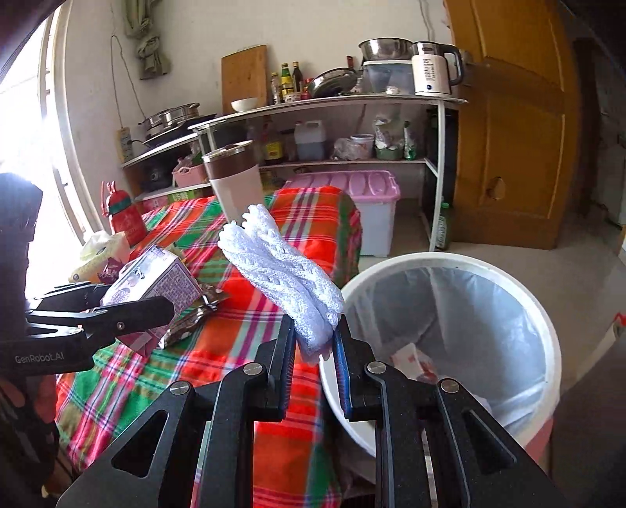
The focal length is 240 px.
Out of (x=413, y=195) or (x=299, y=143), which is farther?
(x=413, y=195)

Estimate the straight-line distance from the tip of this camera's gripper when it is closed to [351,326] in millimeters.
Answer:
119

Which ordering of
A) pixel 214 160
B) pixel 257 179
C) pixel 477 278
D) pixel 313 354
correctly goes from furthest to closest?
pixel 257 179
pixel 214 160
pixel 477 278
pixel 313 354

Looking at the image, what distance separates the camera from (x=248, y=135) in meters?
1.16

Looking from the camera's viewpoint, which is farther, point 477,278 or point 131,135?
point 131,135

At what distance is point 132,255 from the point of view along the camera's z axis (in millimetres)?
388

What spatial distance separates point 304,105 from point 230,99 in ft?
2.08

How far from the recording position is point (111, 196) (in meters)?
0.37

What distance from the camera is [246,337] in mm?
212

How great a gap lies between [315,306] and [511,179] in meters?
1.26

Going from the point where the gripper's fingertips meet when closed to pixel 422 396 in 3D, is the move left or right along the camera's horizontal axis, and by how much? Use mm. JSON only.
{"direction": "right", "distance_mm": 36}

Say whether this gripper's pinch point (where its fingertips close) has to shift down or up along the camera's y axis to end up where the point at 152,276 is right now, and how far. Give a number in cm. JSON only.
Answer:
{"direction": "up", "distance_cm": 2.8}

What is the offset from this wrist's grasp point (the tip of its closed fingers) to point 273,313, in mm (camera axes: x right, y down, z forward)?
(-38, 13, 103)

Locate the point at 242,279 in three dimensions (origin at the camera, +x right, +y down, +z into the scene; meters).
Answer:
(-0.081, 0.020, 0.277)

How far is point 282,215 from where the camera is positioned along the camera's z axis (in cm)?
40.5

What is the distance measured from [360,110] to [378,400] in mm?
1386

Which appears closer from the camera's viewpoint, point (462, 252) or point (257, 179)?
point (257, 179)

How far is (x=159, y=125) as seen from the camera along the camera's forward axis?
1087 mm

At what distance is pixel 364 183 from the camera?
1011 mm

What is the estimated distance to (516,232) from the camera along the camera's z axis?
3.078 ft

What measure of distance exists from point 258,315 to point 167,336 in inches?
3.93

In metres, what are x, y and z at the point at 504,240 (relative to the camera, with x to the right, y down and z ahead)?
(1.041, -0.124, 0.986)

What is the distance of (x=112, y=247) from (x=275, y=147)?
106.0 centimetres

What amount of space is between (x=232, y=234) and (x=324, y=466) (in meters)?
0.18

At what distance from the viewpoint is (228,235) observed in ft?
0.46

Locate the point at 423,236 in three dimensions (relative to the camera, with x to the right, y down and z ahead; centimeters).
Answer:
(59.3, -14.2, 116.6)

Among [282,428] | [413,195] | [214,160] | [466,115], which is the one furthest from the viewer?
[413,195]
